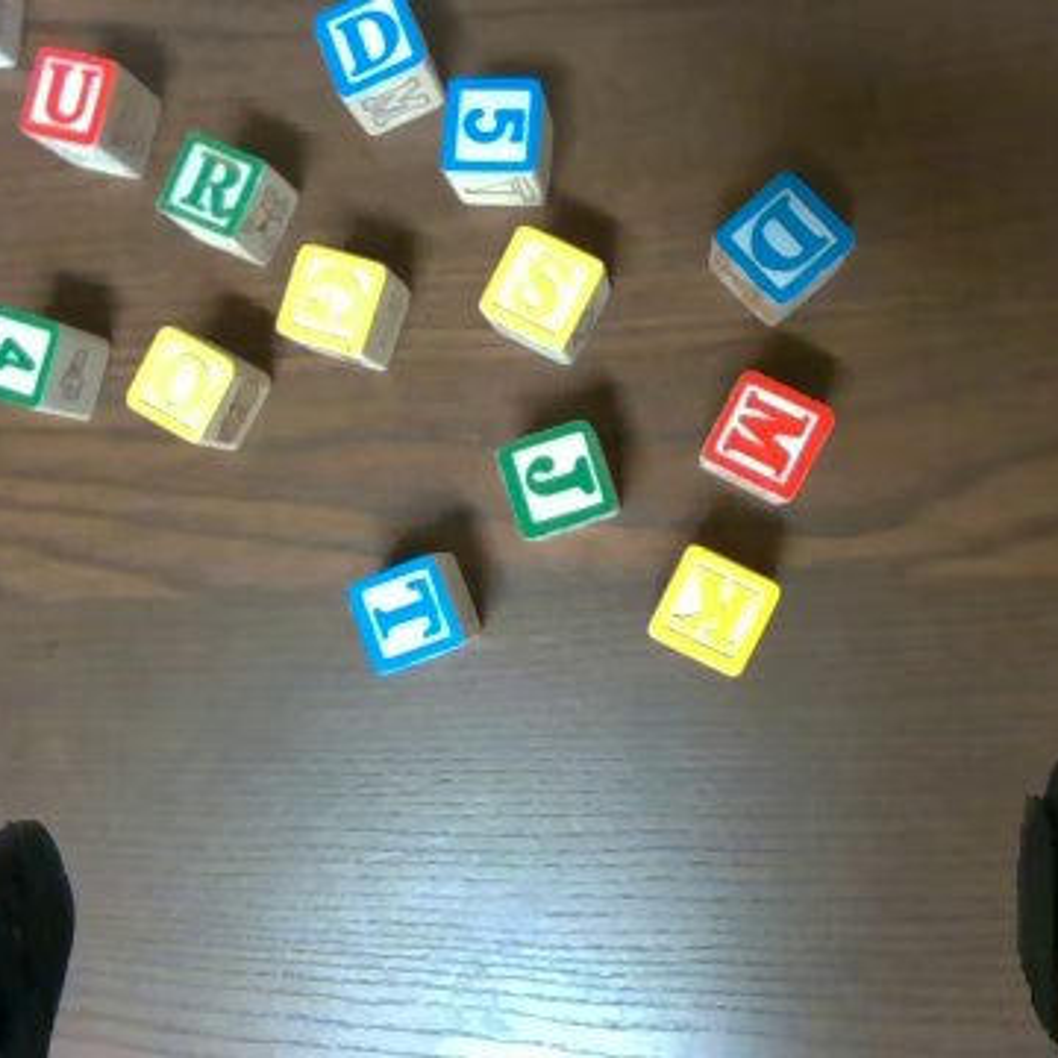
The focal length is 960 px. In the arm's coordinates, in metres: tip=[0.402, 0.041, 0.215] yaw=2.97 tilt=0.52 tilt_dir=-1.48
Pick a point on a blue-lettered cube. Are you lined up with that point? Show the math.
Blue-lettered cube: pixel (786, 239)
Spot straight below the gripper: (621, 677)
Gap right in the image: about 0.050 m
Gap up in the image: about 0.132 m
Image right, in the arm's axes = (cos(yaw), sin(yaw)) = (cos(2.97), sin(2.97)) = (-0.985, 0.171)
Image up, in the arm's axes = (-sin(yaw), cos(yaw)) = (-0.171, -0.985)
Move = gap right * image right + gap up * image up = 0.050 * (-0.985, 0.171) + 0.132 * (-0.171, -0.985) = (-0.072, -0.121) m
Target = tip + move = (0.402, 0.041) + (-0.072, -0.121) = (0.330, -0.080) m
Distance to move = sqrt((-0.072)^2 + (-0.121)^2) = 0.141 m
Lined up (within 0.02 m)? 0.141 >= 0.02, so no
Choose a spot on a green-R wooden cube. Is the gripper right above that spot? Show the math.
Green-R wooden cube: pixel (559, 480)
Spot straight below the gripper: (621, 677)
Gap right in the image: about -0.017 m
Gap up in the image: about 0.061 m
Image right, in the arm's axes = (cos(yaw), sin(yaw)) = (cos(2.97), sin(2.97)) = (-0.985, 0.171)
Image up, in the arm's axes = (-sin(yaw), cos(yaw)) = (-0.171, -0.985)
Move = gap right * image right + gap up * image up = -0.017 * (-0.985, 0.171) + 0.061 * (-0.171, -0.985) = (0.006, -0.063) m
Target = tip + move = (0.402, 0.041) + (0.006, -0.063) = (0.408, -0.022) m
Distance to move = sqrt(0.006^2 + (-0.063)^2) = 0.063 m
Lined up (within 0.02 m)? 0.063 >= 0.02, so no
